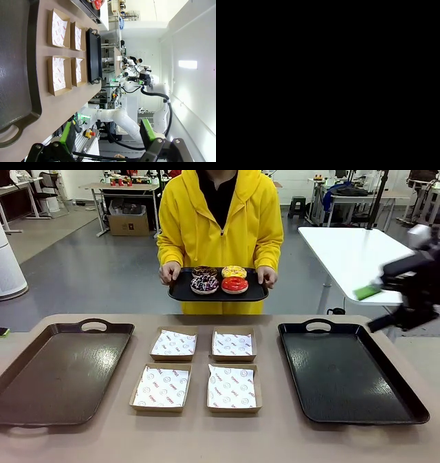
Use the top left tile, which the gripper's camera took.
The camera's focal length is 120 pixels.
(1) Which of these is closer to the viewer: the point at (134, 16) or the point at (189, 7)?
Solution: the point at (189, 7)
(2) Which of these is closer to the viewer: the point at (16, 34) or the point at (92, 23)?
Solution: the point at (16, 34)
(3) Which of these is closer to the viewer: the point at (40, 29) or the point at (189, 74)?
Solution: the point at (40, 29)
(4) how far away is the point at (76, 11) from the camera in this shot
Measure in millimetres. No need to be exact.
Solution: 595 mm
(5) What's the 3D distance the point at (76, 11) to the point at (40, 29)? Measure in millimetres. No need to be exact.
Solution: 340 mm
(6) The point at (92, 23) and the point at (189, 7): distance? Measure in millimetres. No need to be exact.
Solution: 2790 mm
